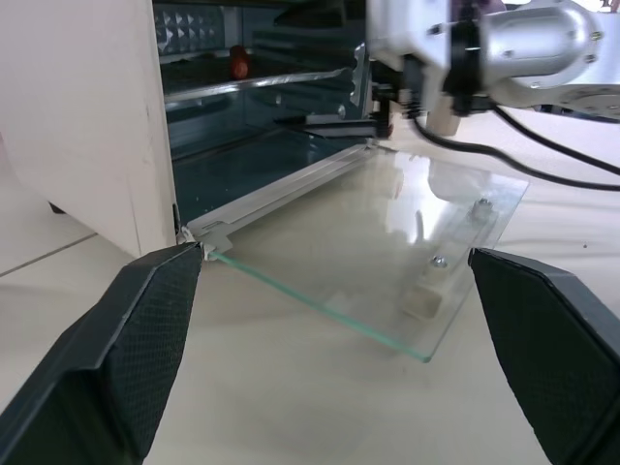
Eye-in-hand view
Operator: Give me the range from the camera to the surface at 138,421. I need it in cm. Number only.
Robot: 6.5
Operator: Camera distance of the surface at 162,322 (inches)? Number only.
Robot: 2.9
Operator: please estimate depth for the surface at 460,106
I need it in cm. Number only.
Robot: 25.9
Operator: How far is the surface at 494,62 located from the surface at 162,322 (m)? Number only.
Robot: 0.246
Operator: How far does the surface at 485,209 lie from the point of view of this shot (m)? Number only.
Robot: 0.346
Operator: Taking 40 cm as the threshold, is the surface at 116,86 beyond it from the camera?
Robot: No
